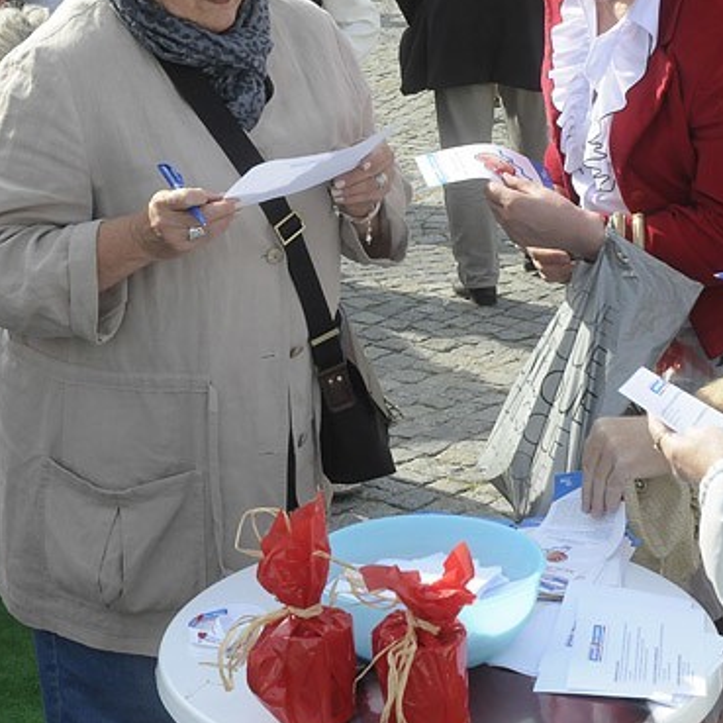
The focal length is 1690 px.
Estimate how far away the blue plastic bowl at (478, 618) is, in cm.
244.5
